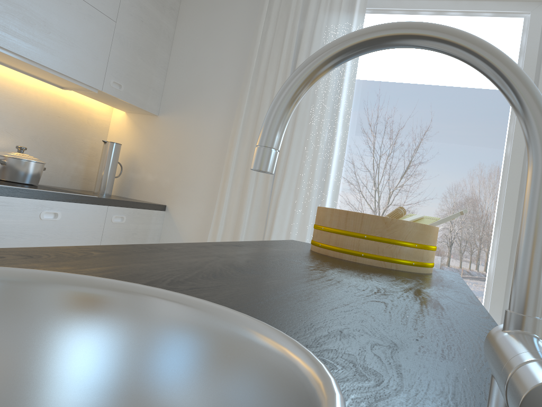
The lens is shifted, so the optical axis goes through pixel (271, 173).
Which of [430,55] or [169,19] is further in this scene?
[169,19]

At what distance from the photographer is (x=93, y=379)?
456 mm

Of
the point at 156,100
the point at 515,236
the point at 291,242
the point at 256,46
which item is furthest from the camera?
the point at 156,100

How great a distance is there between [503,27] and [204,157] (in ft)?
6.50

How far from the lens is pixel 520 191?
2.60 meters

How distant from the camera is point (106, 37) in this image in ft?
8.83

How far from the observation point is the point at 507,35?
8.87 ft

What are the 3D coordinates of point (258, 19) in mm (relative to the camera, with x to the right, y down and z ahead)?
(-81, -1001, 3048)

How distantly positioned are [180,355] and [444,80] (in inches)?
106

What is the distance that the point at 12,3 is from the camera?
210cm

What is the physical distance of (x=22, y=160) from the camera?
2416mm

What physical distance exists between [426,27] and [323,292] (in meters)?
0.51

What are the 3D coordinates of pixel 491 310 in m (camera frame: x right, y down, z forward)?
(1.19, 0.73, 2.52)

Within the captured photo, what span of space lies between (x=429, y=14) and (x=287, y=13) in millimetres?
870

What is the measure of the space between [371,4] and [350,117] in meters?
0.76

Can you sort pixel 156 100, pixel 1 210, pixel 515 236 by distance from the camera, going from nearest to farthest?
pixel 1 210 → pixel 515 236 → pixel 156 100

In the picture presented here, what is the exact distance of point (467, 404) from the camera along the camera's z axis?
1.03 ft

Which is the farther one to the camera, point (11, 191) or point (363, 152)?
point (363, 152)

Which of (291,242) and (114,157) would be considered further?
(114,157)

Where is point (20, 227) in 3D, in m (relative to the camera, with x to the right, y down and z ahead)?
(-1.11, 0.24, 2.07)

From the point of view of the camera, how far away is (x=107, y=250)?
71 centimetres

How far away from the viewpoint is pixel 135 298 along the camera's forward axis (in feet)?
1.56

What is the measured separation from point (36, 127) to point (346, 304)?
2687 mm
